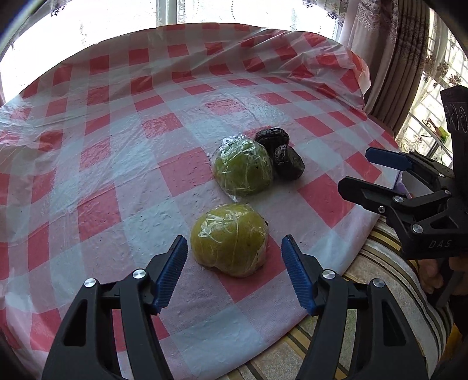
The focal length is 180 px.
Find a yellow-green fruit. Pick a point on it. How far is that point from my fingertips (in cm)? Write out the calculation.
Where the fingertips would meet: at (234, 240), depth ≈ 13.1 cm
Yellow-green fruit: at (228, 238), depth ≈ 12.0 cm
Forward = object depth - fingertip depth = 12.0 - 13.1 = -1.1 cm
Right of the fingertips ≈ -0.4 cm
Down from the fingertips ≈ -0.5 cm
Distance = sqrt(forward^2 + right^2 + down^2) = sqrt((-1.1)^2 + (-0.4)^2 + (-0.5)^2) = 1.3 cm
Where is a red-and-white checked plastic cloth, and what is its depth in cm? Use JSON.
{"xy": [106, 143], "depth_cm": 21.7}
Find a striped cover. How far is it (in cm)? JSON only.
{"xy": [377, 259], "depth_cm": 13.2}
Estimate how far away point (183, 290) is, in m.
0.120
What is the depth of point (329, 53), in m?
0.324
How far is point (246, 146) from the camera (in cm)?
16.3
